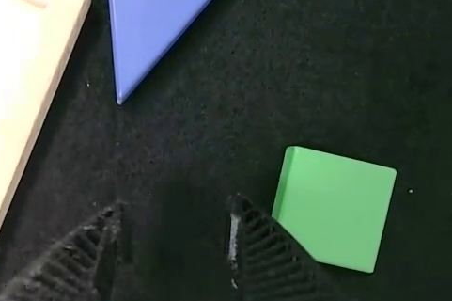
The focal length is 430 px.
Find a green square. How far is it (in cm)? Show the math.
Pixel: (332, 201)
Edges: (275, 196), (384, 221)
Apparent span = √((384 − 275)² + (221 − 196)²) = 112 px
Physical span ≈ 3.6 cm
Depth = focal length × physical span / apparent span = 430 × 3.6 / 112 = 13.8 cm
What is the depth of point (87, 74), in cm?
14.4
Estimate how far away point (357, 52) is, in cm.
14.8
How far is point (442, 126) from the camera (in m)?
0.149
